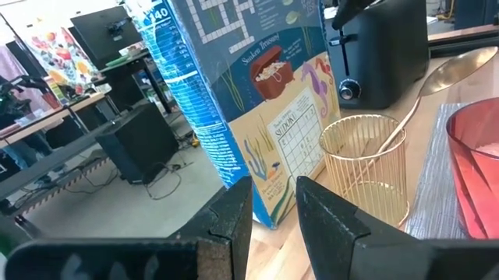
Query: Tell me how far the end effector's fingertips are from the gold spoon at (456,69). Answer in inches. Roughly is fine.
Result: 7 in.
